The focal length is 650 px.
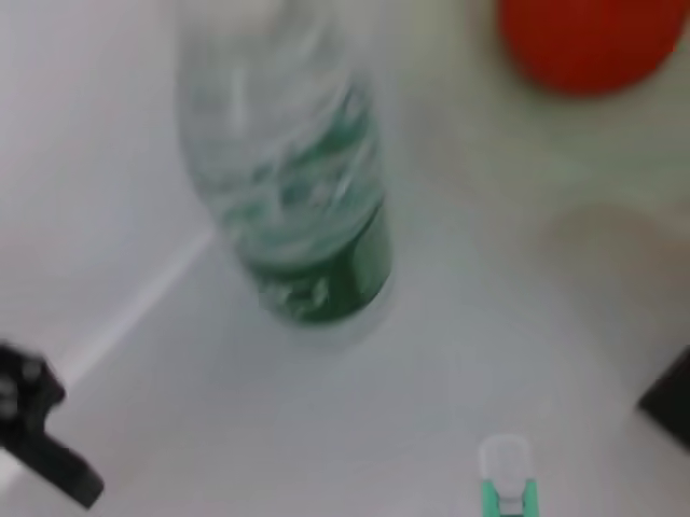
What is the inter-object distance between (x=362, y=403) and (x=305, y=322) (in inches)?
1.93

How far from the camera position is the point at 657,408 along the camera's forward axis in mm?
243

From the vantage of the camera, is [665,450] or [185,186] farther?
[185,186]

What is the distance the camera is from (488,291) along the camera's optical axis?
0.285 meters

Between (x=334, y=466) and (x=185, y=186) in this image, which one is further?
(x=185, y=186)

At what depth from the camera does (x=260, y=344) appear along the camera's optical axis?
0.289 m

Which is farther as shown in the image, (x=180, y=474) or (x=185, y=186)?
(x=185, y=186)

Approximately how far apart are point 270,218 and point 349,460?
12.0cm

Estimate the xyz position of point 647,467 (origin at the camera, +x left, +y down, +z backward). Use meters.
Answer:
(-0.111, 0.079, -0.249)

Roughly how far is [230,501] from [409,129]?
18.8 centimetres

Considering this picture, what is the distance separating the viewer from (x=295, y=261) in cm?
20.8

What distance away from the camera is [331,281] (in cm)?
22.4

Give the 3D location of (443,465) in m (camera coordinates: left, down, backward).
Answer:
(-0.036, 0.081, -0.259)

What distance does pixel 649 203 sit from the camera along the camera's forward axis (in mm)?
291

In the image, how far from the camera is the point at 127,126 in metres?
0.347

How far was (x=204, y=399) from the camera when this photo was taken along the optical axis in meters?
0.282

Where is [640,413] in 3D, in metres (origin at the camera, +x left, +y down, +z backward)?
(-0.112, 0.060, -0.257)

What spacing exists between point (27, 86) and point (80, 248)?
113mm

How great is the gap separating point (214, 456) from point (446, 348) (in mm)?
107

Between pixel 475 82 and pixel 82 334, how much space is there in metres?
0.223

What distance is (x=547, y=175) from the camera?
11.91 inches
